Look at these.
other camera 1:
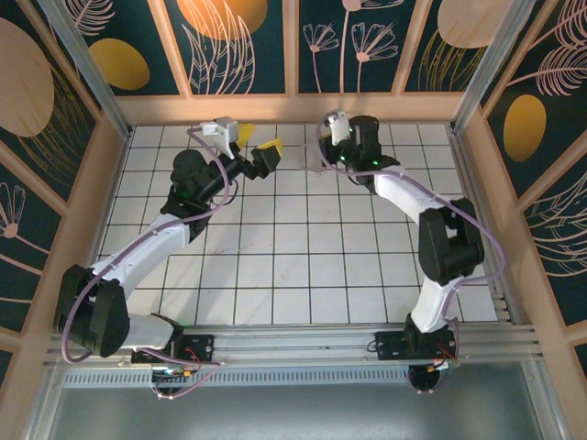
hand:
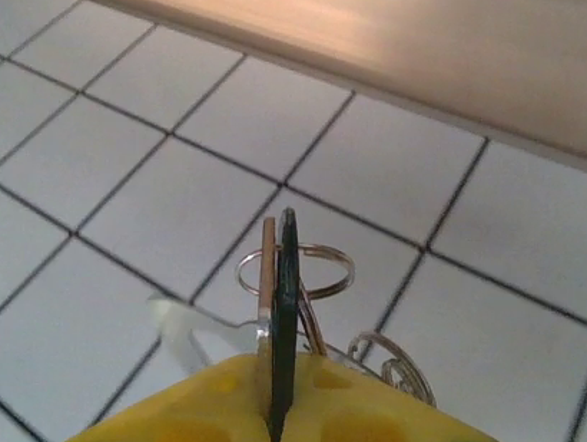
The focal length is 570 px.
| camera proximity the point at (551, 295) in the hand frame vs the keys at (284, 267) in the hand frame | The keys at (284, 267) in the hand frame. |
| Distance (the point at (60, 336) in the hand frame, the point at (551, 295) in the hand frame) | 0.28 meters. |
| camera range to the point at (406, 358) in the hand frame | 0.29 meters. |
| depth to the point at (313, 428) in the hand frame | 0.07 meters. |
